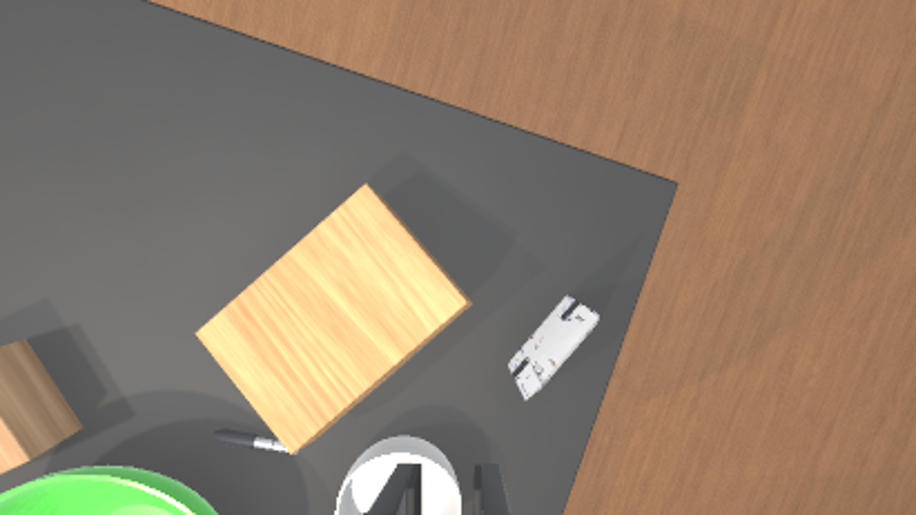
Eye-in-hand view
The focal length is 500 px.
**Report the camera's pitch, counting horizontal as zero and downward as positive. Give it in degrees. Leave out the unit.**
84

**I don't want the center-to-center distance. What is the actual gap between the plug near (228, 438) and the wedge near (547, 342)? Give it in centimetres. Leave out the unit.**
15.4

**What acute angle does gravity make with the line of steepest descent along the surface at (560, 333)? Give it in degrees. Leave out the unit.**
0

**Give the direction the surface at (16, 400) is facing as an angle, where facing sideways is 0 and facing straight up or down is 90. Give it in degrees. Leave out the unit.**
0

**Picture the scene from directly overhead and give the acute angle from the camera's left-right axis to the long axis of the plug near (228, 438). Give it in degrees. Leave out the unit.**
13

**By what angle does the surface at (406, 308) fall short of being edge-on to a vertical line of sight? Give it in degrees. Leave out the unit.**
75

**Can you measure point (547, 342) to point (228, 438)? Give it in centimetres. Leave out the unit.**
22.1

